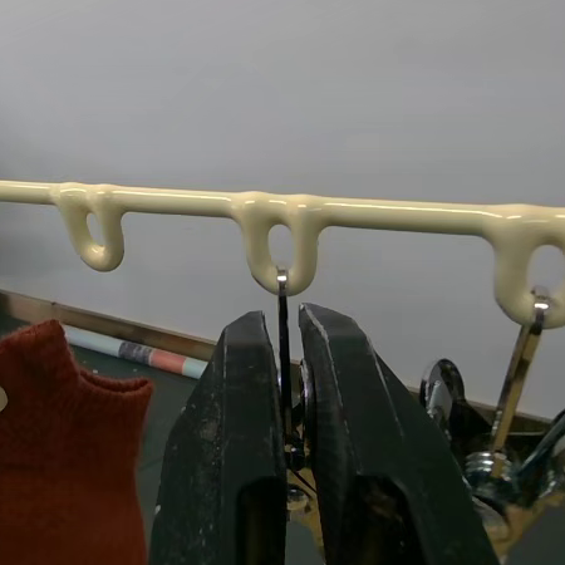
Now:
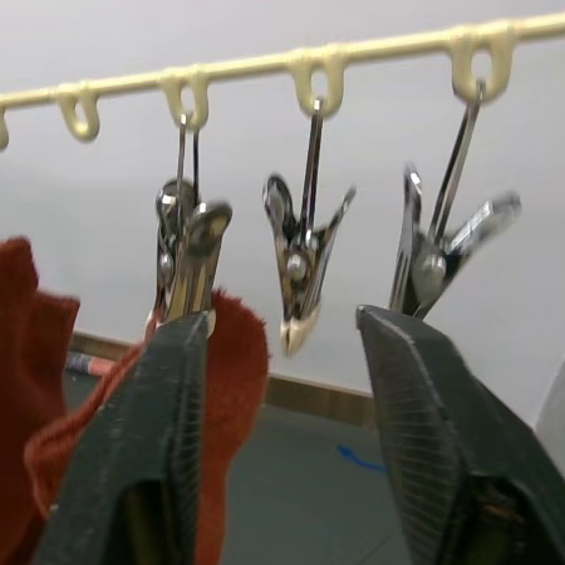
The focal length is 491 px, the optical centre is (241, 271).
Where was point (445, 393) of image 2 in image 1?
on the gripper
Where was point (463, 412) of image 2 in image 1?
on the gripper
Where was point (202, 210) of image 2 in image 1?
moved
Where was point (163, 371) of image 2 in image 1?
on the gripper
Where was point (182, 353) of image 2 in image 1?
on the gripper
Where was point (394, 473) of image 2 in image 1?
on the gripper
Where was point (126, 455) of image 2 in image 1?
on the gripper
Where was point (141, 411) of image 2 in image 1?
on the gripper
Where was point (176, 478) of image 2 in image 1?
on the gripper
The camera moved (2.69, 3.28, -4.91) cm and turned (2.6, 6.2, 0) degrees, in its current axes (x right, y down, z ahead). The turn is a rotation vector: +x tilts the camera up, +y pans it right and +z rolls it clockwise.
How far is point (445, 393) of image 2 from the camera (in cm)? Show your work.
In image 1: it moves with the camera, so can't triangulate
Estimated depth ≈ 6.9 cm
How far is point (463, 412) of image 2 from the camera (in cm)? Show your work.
In image 1: it moves with the camera, so can't triangulate
Estimated depth ≈ 6.6 cm
